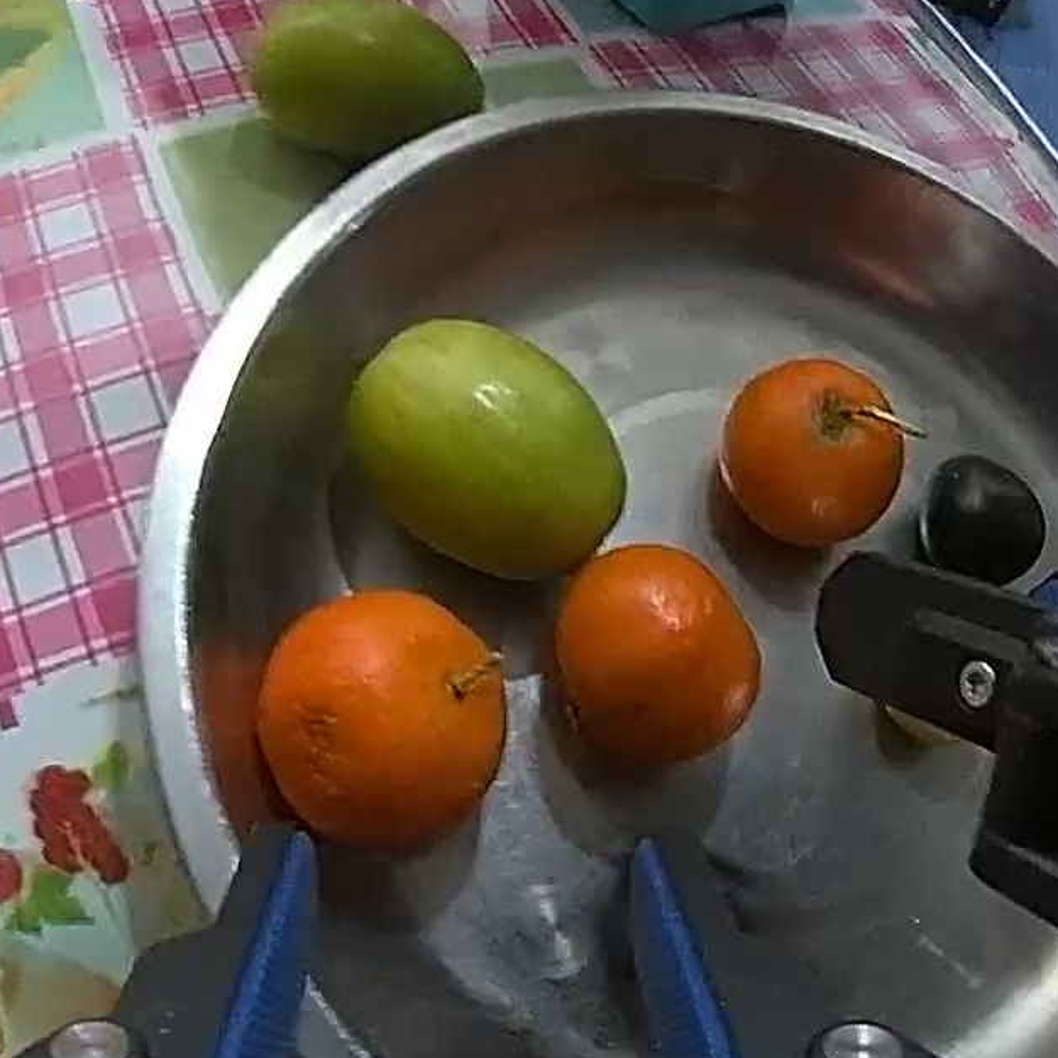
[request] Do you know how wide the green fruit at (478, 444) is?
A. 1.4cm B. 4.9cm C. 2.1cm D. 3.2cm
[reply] B.
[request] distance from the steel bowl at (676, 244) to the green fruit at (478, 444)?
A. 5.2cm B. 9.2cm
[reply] B.
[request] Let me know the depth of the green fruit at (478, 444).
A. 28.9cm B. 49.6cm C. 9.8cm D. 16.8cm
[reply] D.
